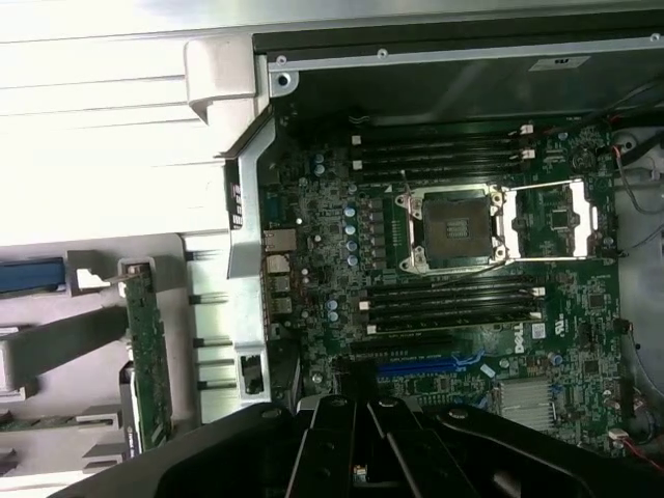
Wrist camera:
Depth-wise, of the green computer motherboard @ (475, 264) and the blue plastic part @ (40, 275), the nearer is the blue plastic part.
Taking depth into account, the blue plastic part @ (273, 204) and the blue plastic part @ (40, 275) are 18 cm apart.
